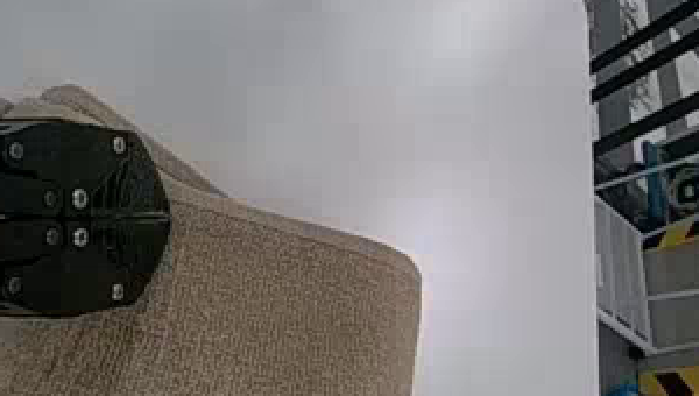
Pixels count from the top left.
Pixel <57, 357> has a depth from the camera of 18 centimeters.
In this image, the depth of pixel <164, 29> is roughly 28 centimeters.
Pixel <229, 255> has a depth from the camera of 21 centimeters.
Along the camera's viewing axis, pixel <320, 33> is 35 centimeters out.
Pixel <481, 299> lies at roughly 34 centimeters from the camera.
